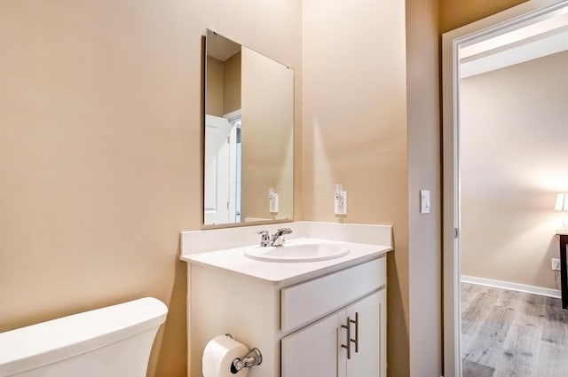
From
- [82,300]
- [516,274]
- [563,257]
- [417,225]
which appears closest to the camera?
[82,300]

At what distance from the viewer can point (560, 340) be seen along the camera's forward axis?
223 cm

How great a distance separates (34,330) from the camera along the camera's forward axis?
0.84m

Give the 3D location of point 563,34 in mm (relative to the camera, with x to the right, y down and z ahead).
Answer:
(2567, -1420, 2732)

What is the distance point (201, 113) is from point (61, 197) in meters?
0.64

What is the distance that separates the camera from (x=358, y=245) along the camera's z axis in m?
1.53

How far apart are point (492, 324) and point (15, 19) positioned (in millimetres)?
3471

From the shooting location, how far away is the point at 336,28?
5.56 feet

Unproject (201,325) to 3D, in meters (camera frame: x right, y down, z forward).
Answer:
(-0.34, 0.55, 1.20)

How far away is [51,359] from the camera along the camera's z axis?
740 millimetres

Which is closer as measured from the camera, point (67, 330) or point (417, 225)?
point (67, 330)

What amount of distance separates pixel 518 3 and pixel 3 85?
2237 millimetres

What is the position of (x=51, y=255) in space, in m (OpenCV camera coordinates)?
(-0.74, 0.21, 0.95)

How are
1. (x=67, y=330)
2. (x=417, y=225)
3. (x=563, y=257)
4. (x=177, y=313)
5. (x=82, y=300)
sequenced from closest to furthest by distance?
1. (x=67, y=330)
2. (x=82, y=300)
3. (x=177, y=313)
4. (x=417, y=225)
5. (x=563, y=257)

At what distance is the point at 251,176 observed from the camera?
1.59m

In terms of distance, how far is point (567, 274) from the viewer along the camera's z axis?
2.89 metres

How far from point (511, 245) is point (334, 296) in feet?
11.0

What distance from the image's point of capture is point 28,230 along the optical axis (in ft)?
2.98

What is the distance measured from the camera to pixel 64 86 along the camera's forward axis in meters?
0.98

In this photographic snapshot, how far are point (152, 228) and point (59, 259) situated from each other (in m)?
0.30

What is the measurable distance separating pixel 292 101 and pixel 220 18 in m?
0.60

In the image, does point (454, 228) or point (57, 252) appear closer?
point (57, 252)
